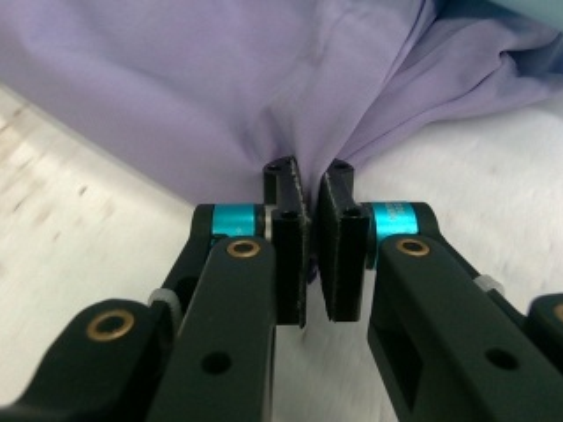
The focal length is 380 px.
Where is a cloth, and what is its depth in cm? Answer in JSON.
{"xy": [210, 88], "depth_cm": 12.3}
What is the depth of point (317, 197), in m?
0.10
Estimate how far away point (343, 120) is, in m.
0.10
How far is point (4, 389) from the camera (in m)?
0.10
